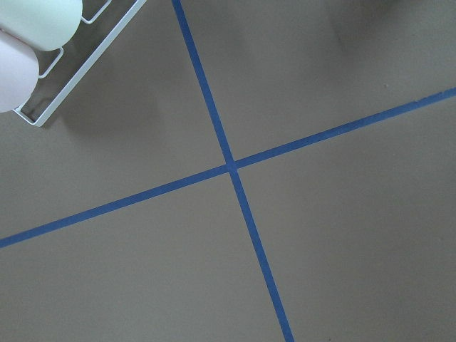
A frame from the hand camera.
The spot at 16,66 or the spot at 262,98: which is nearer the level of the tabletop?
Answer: spot at 262,98
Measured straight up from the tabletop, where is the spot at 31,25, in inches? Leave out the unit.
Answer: 4.4
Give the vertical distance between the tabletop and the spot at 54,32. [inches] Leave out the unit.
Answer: 3.8
